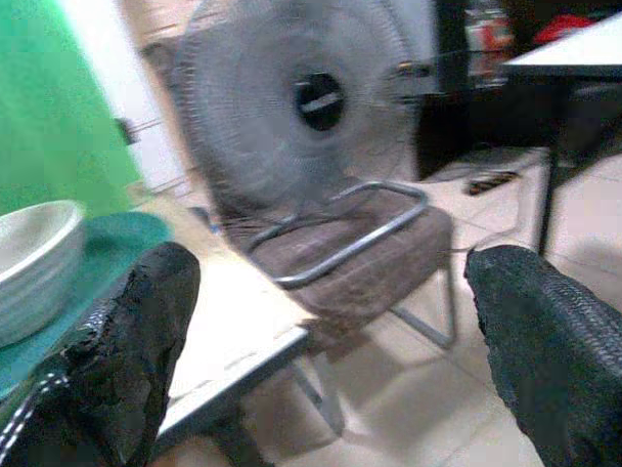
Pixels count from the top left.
<question>How far is the point at 408,330 from where the picture was taken? In centimetres, please. Round it.</question>
<answer>110 cm.</answer>
<question>Give me the depth of the point at 223,398. In centimetres, please. Round it.</question>
<answer>24 cm.</answer>
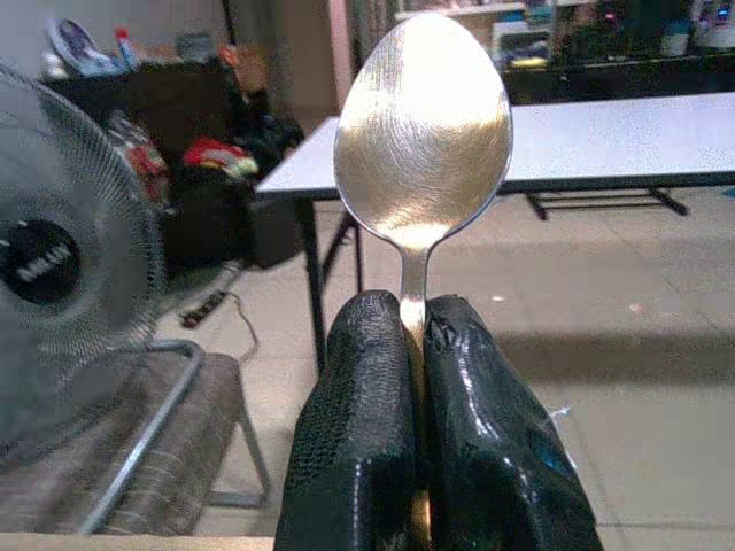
<question>How far is the point at 430,357 from where the picture was taken? In centimetres, please. Round it.</question>
<answer>8 cm.</answer>
<question>Give me the depth of the point at 211,358. In centimetres, please. Round it.</question>
<answer>81 cm.</answer>
